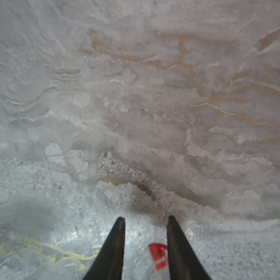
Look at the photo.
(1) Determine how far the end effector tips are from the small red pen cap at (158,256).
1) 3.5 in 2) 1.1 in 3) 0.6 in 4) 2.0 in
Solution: 2)
